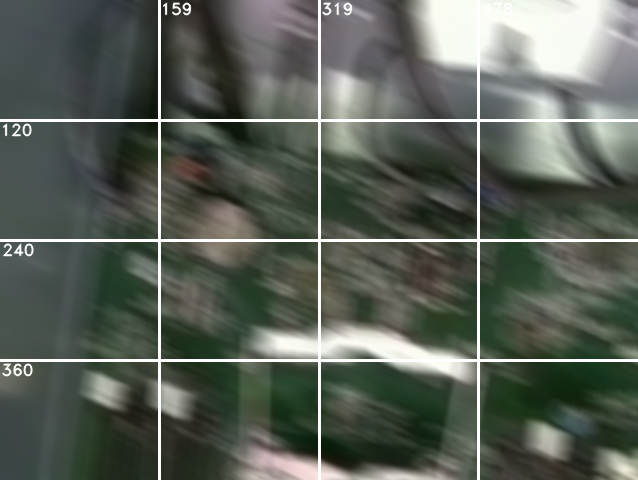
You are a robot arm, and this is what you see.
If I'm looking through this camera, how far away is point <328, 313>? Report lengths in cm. 31.0cm
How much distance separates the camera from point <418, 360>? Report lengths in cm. 30.7cm
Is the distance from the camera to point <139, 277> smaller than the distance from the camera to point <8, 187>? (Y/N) N
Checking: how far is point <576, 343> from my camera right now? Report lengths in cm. 30.5cm
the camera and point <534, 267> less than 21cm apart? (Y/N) N
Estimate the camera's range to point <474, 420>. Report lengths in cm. 30.4cm
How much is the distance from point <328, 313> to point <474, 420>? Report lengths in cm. 5.7cm
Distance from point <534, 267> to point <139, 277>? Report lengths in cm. 12.8cm
